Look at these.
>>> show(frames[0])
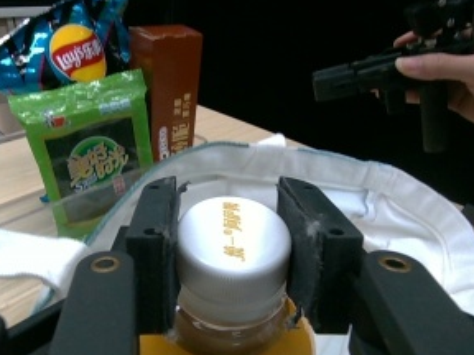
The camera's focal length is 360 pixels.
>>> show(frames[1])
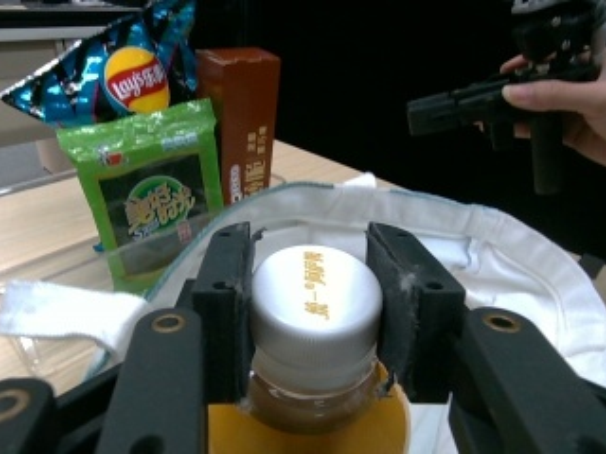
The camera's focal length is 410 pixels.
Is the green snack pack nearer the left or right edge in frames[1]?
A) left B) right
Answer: A
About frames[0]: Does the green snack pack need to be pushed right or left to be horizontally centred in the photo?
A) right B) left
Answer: A
